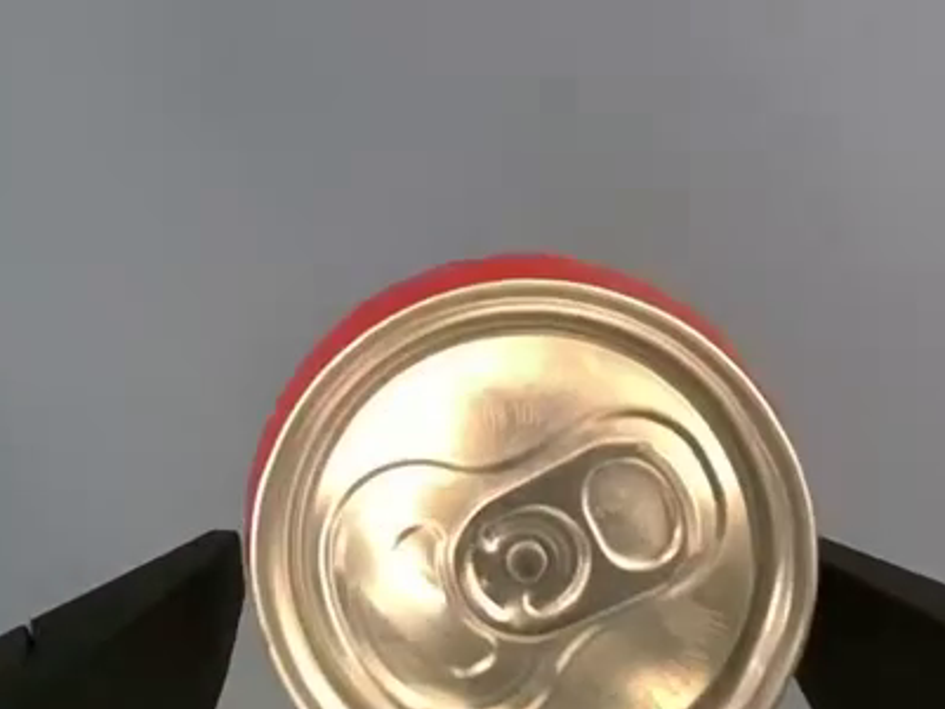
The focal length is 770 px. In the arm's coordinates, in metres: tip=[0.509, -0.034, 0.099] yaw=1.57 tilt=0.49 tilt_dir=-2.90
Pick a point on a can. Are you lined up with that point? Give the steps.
Can: pixel (533, 564)
Spot straight below the gripper: (504, 566)
Offset right in the picture ≈ 0.004 m
Offset up in the picture ≈ 0.001 m
Picture right, in the arm's axes = (cos(yaw), sin(yaw)) = (cos(1.57), sin(1.57)) = (0.001, 1.000)
Picture up, in the arm's axes = (-sin(yaw), cos(yaw)) = (-1.000, 0.001)
Move = offset right * picture right + offset up * picture up = 0.004 * (0.001, 1.000) + 0.001 * (-1.000, 0.001) = (-0.001, 0.004) m
Goal = tip + move = (0.509, -0.034) + (-0.001, 0.004) = (0.508, -0.030) m
Length of the move = sqrt((-0.001)^2 + 0.004^2) = 0.004 m
Lined up (within 0.02 m)? 0.004 < 0.02, so yes
